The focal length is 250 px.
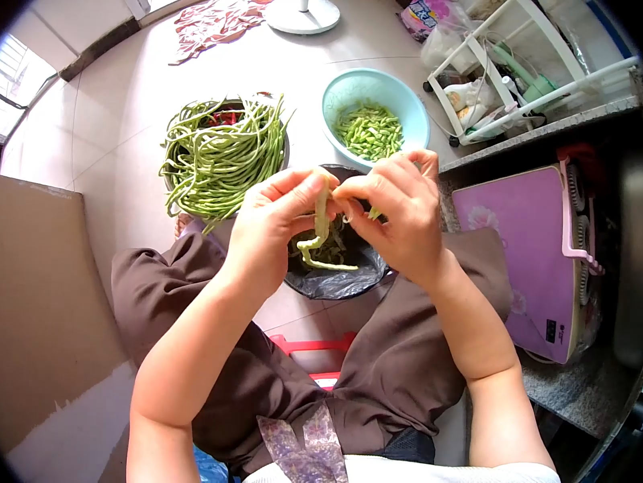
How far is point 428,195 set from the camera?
0.178 m

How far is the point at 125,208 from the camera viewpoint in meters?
0.639

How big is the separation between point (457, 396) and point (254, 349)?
1.297 ft

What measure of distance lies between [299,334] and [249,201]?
608mm

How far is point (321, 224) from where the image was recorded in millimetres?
240

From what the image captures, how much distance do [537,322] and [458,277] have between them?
0.485 meters

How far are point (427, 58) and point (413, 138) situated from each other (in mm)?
432

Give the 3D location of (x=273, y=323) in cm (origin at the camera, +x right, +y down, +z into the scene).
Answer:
(-14.4, 24.7, 70.4)

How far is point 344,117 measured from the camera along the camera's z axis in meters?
0.746

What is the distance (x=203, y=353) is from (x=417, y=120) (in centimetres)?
81.2

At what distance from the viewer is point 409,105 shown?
683 millimetres

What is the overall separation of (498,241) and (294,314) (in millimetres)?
591

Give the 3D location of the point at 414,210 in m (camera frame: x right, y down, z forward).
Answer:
(0.067, -0.022, 0.167)

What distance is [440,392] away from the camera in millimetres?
302

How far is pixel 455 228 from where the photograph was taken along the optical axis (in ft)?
2.163

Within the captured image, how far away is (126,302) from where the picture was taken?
0.214 m

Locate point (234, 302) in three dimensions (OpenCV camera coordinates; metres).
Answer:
(-0.070, 0.048, 0.185)

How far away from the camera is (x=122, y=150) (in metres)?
0.628
